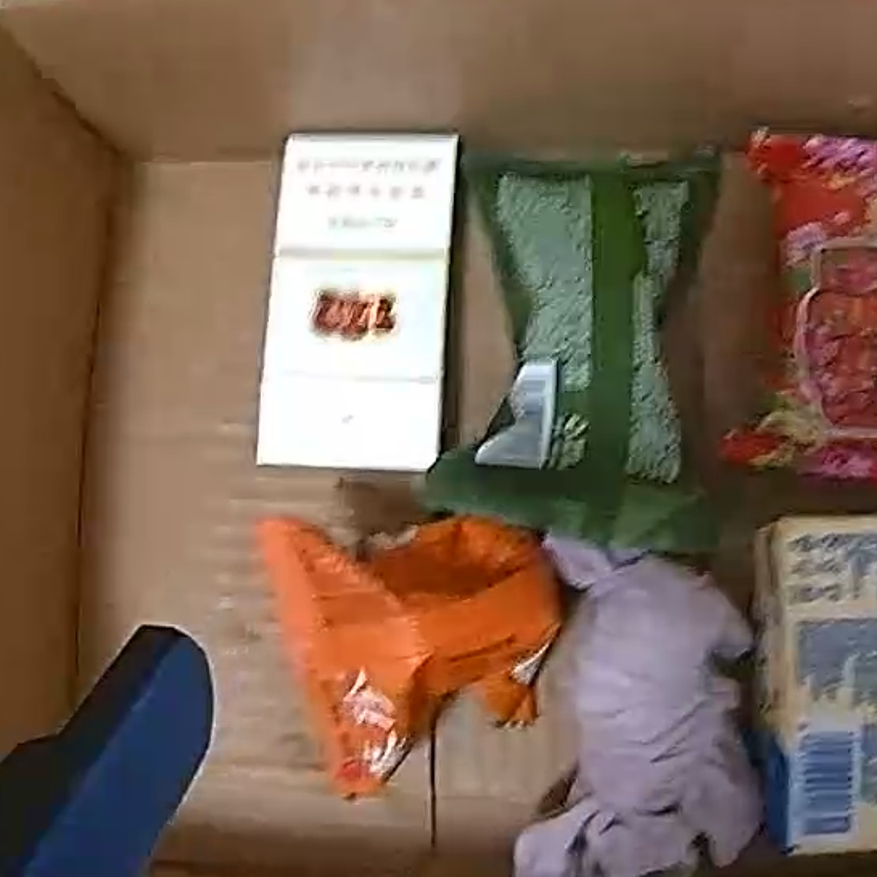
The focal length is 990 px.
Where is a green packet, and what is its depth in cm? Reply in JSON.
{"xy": [599, 356], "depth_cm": 26.2}
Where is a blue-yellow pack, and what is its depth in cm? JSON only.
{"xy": [872, 662], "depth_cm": 24.4}
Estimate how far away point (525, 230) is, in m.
0.28
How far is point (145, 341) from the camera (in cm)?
30.9
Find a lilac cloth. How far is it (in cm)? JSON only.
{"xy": [647, 710], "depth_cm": 25.2}
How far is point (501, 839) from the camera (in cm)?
27.8
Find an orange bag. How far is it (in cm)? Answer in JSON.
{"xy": [406, 646], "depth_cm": 23.9}
